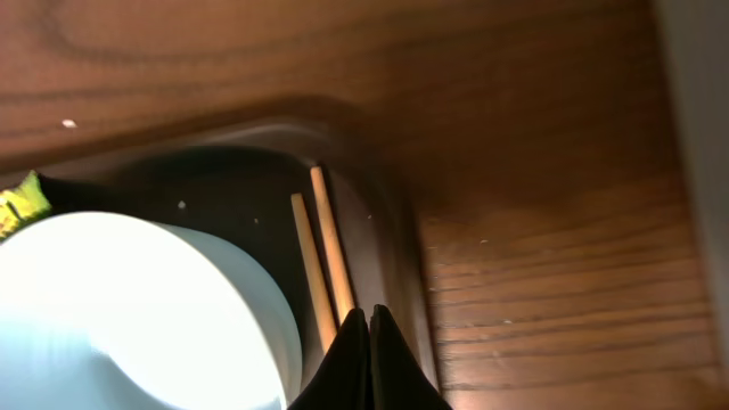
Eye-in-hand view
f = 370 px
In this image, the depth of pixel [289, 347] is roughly 14cm.
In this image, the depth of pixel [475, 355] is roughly 14cm.
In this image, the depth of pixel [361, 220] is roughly 14cm.
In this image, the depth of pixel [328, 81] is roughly 15cm.
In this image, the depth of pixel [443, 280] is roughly 14cm.
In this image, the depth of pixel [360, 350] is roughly 7cm.
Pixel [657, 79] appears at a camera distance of 13cm.
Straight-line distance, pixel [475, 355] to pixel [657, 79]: 12cm.
